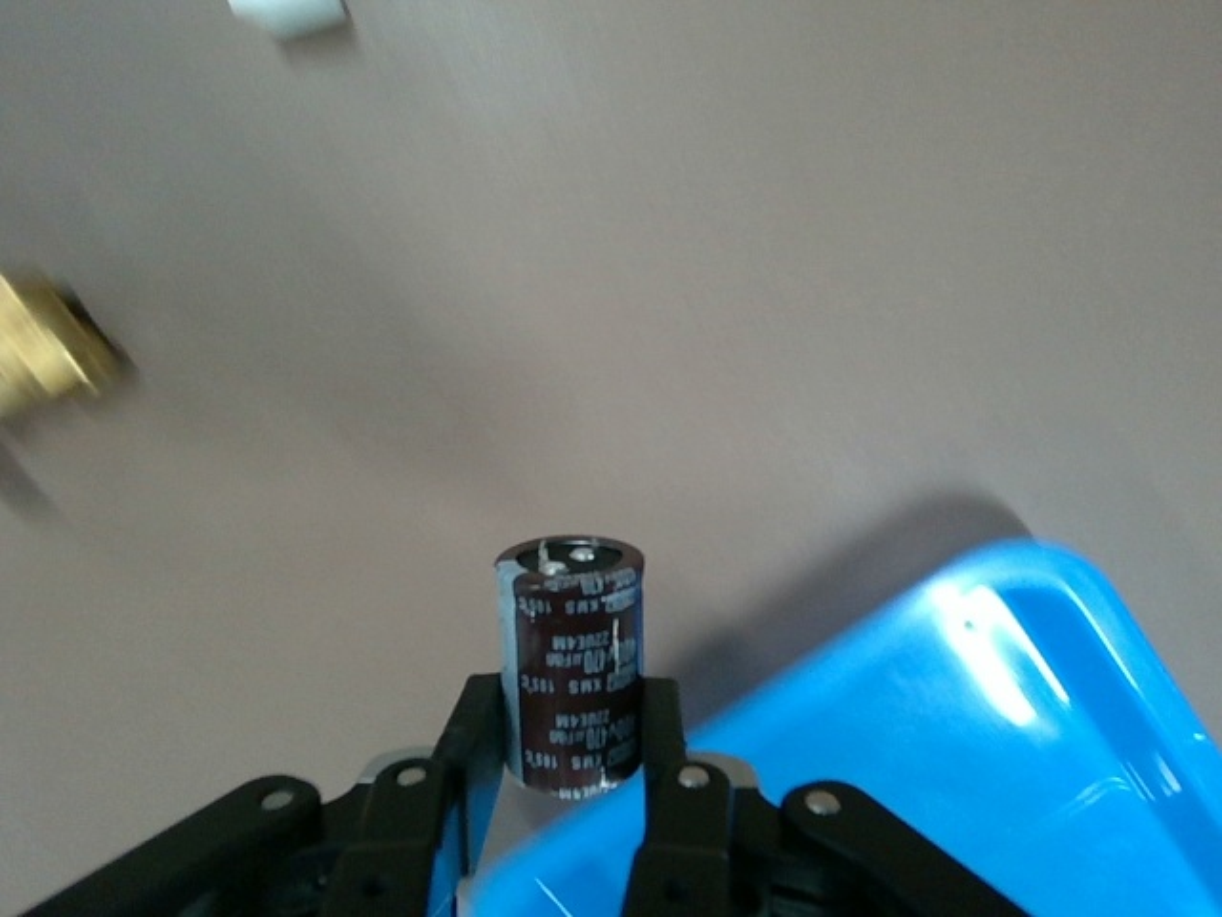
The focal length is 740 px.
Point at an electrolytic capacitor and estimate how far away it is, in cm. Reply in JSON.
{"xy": [571, 660], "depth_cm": 14.2}
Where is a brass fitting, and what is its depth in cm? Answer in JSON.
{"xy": [50, 354], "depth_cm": 23.2}
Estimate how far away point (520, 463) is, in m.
0.263
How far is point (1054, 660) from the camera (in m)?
0.271
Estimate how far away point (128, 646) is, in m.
0.278
